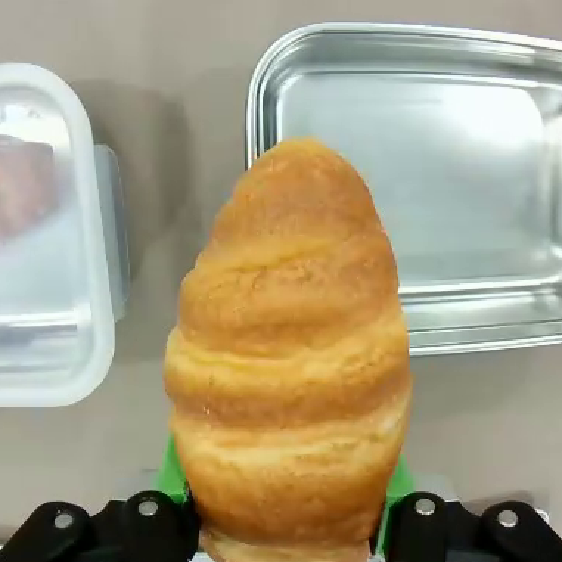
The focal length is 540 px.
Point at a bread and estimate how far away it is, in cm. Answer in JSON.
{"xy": [288, 366], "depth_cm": 10.0}
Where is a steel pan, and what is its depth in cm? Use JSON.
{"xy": [471, 173], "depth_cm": 24.4}
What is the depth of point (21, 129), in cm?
21.5
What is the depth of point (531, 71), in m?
0.22
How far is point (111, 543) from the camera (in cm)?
9.5
